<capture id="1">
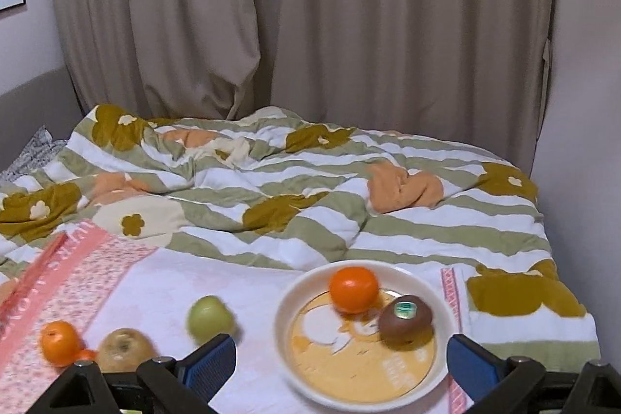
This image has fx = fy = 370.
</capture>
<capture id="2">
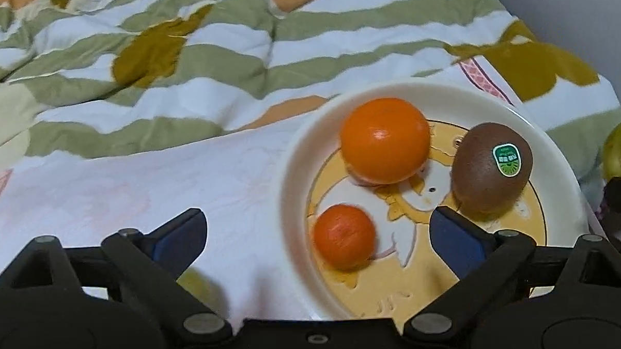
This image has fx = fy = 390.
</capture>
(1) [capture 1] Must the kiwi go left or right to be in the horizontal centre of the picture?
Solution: Right
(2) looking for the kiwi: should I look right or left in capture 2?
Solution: Right
